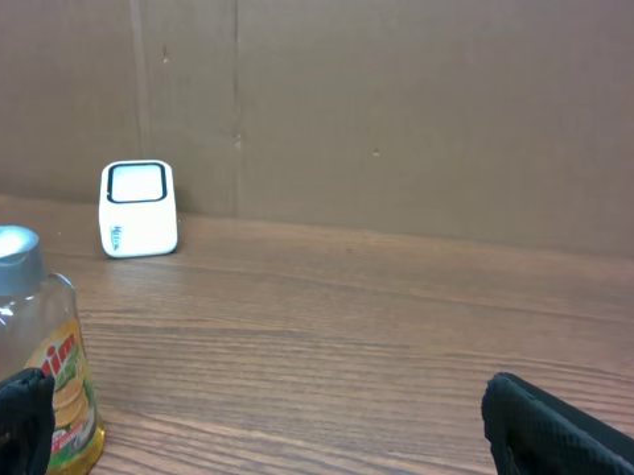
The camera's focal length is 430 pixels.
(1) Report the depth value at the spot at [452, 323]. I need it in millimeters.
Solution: Measured from the camera, the spot at [452, 323] is 444 millimeters away.
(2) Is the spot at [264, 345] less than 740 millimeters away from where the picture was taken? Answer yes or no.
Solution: Yes
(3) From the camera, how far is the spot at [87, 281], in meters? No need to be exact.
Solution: The z-distance from the camera to the spot at [87, 281] is 0.46 meters.
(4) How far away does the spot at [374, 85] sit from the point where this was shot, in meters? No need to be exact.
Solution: In camera coordinates, the spot at [374, 85] has a depth of 0.56 meters.
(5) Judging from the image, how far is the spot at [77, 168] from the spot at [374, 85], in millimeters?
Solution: The distance of the spot at [77, 168] from the spot at [374, 85] is about 466 millimeters.
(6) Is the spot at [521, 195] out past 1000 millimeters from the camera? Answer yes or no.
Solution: No
